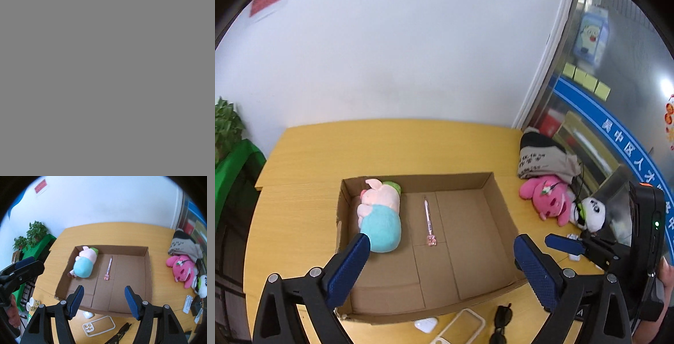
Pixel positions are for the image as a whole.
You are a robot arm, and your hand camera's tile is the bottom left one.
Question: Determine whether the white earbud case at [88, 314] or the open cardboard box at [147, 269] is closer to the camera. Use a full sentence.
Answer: In the comparison between the white earbud case at [88, 314] and the open cardboard box at [147, 269], the closer to the camera is the white earbud case.

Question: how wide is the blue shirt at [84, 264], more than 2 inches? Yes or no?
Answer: Yes.

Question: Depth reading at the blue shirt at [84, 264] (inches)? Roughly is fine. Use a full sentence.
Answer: The blue shirt at [84, 264] has a depth from the camera of 15 inches.

